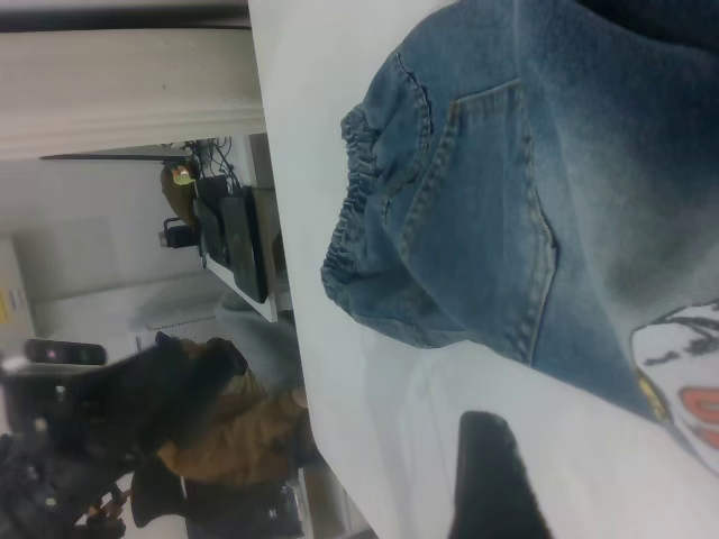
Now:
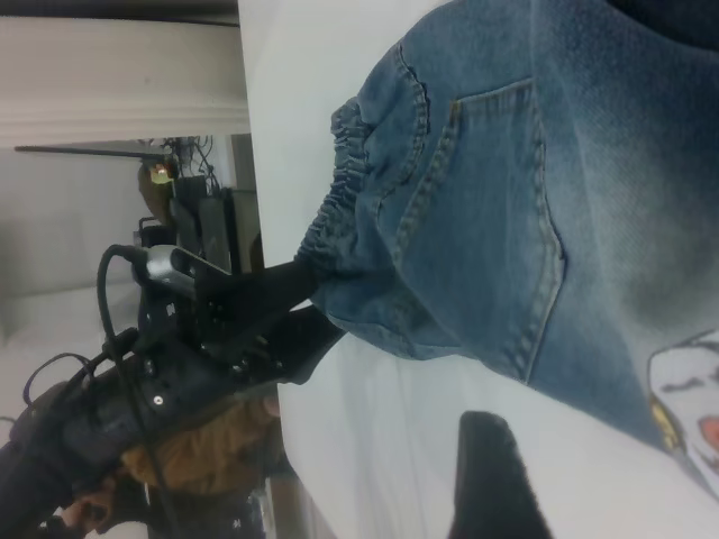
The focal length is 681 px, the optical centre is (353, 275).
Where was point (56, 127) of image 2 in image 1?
[80, 137]
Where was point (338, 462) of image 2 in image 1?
[365, 449]
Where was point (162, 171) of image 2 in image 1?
[184, 172]
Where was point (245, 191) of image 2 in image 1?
[264, 188]
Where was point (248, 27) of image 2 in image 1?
[259, 32]
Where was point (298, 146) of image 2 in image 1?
[312, 146]
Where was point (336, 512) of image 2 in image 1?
[365, 498]
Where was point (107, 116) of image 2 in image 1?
[128, 124]
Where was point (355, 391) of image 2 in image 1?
[377, 380]
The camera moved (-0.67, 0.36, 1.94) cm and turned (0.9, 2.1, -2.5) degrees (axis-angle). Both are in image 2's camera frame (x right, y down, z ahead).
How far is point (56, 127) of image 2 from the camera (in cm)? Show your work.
Match in image 1: (80, 137)
Lens distortion: small
With the camera's turn undone = (80, 137) rotated by (-0.9, -2.1, 2.5) degrees = (58, 134)
Shift in y = 134 − 127 = 7 px, too small to triangulate
Estimated depth ≈ 76.6 cm
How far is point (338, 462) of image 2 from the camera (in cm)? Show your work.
Match in image 1: (365, 449)
Lens distortion: small
With the camera's turn undone = (365, 449) rotated by (-0.9, -2.1, 2.5) degrees = (332, 460)
Shift in x = 332 − 338 = -6 px, too small to triangulate
Estimated depth ≈ 67.4 cm
